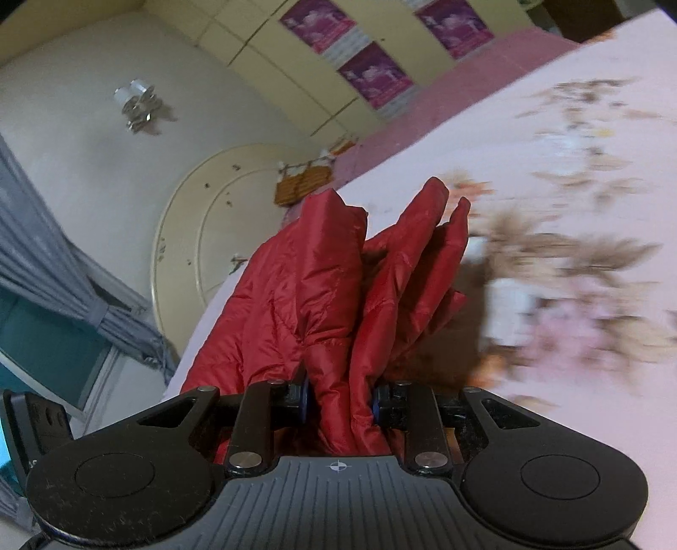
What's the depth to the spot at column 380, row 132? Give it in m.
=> Its depth is about 1.728 metres.
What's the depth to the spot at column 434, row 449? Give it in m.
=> Its depth is about 0.061 metres.
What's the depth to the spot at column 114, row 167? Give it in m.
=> Its depth is about 1.173 metres.
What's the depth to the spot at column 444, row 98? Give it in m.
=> Its depth is about 1.254 metres.
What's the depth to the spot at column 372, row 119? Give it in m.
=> Its depth is about 2.168 metres.
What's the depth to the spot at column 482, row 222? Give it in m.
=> Its depth is about 0.295 metres.
